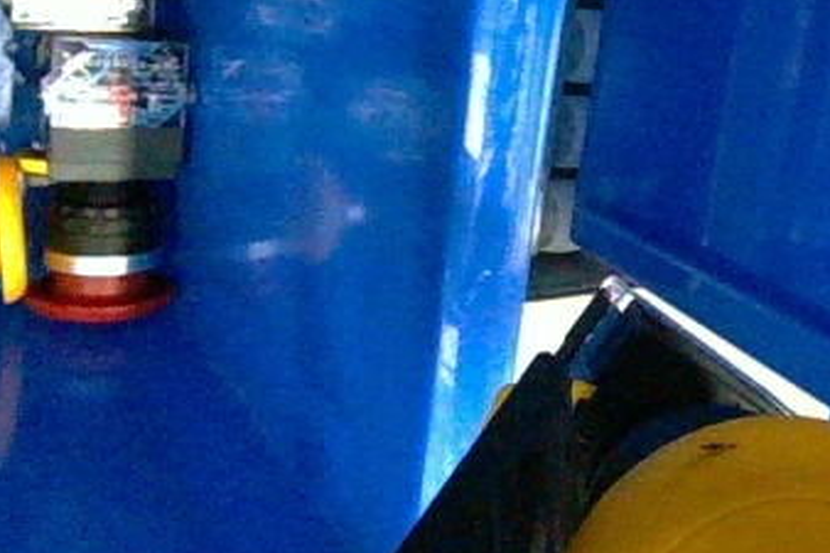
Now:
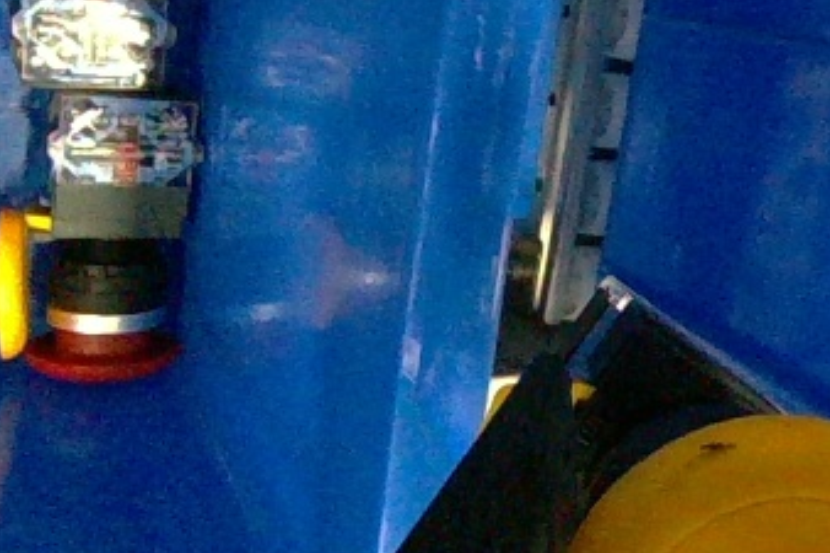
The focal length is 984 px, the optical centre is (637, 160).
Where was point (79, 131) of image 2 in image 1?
[71, 74]
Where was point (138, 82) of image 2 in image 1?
[128, 24]
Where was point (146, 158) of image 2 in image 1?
[139, 100]
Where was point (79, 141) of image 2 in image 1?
[72, 84]
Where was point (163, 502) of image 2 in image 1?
[182, 433]
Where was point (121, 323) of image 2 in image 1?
[120, 264]
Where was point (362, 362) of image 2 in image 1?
[394, 290]
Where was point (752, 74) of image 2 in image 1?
[726, 8]
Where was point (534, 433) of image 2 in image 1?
on the gripper
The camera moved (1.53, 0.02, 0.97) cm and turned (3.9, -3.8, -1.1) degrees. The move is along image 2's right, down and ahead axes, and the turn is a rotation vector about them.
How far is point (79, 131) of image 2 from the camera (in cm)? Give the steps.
Match in image 1: (71, 74)
Lens distortion: small
Without the rotation = (71, 74) rotated by (-3.9, 3.8, 1.1) degrees = (158, 133)
Disparity in x = 158 - 79 = 79 px
Pixels from centre = 158 - 637 = -479 px
Depth = (focal length * move right - pixels from centre * move ahead) / disparity = (984 * 1.53 - (-479) * 0.97) / 79 = (1505.52 - (-464.63)) / 79 = 1970.15 / 79 = 24.9 cm
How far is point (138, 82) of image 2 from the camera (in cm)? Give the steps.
Match in image 1: (128, 24)
Lens distortion: small
Without the rotation = (128, 24) rotated by (-3.9, 3.8, 1.1) degrees = (213, 86)
Disparity in x = 213 - 138 = 75 px
Pixels from centre = 213 - 637 = -424 px
Depth = (focal length * move right - pixels from centre * move ahead) / disparity = (984 * 1.53 - (-424) * 0.97) / 75 = (1505.52 - (-411.28)) / 75 = 1916.8 / 75 = 25.6 cm
